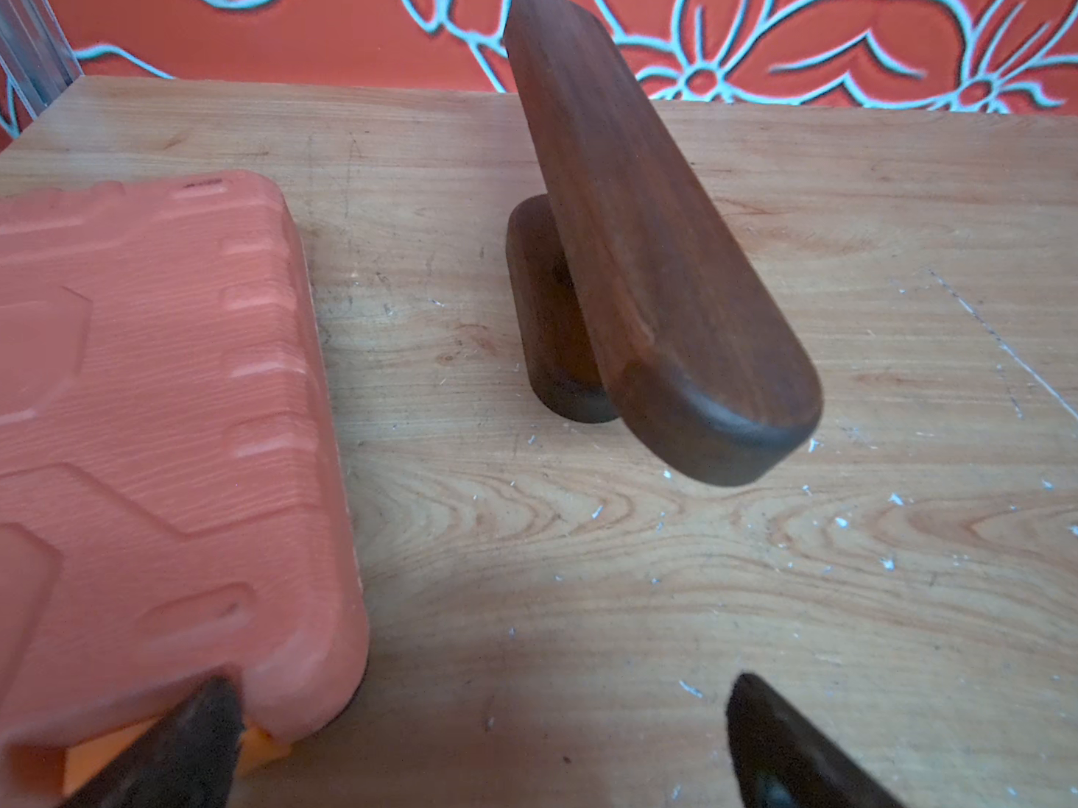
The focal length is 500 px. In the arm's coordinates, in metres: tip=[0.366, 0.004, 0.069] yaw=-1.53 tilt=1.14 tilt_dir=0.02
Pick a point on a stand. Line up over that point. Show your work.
Stand: at (644, 244)
Spot straight below the gripper: (473, 741)
Error right in the image ~ 0.042 m
Error up in the image ~ 0.089 m
Image right, in the arm's axes = (cos(yaw), sin(yaw)) = (cos(-1.53), sin(-1.53)) = (0.041, -0.999)
Image up, in the arm's axes = (-sin(yaw), cos(yaw)) = (0.999, 0.041)
Move = error right * image right + error up * image up = 0.042 * (0.041, -0.999) + 0.089 * (0.999, 0.041) = (0.091, -0.038) m
Goal = tip + move = (0.366, 0.004) + (0.091, -0.038) = (0.457, -0.034) m
Length of the move = sqrt(0.091**2 + (-0.038)**2) = 0.099 m
Lined up to begin with (within 0.02 m)? 0.099 >= 0.02, so no
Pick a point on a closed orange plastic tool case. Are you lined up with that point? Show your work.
Closed orange plastic tool case: at (32, 452)
Spot straight below the gripper: (473, 741)
Error right in the image ~ -0.106 m
Error up in the image ~ 0.048 m
Image right, in the arm's axes = (cos(yaw), sin(yaw)) = (cos(-1.53), sin(-1.53)) = (0.041, -0.999)
Image up, in the arm's axes = (-sin(yaw), cos(yaw)) = (0.999, 0.041)
Move = error right * image right + error up * image up = -0.106 * (0.041, -0.999) + 0.048 * (0.999, 0.041) = (0.044, 0.108) m
Goal = tip + move = (0.366, 0.004) + (0.044, 0.108) = (0.410, 0.112) m
Length of the move = sqrt(0.044**2 + 0.108**2) = 0.117 m
Lined up (within 0.02 m)? 0.117 >= 0.02, so no
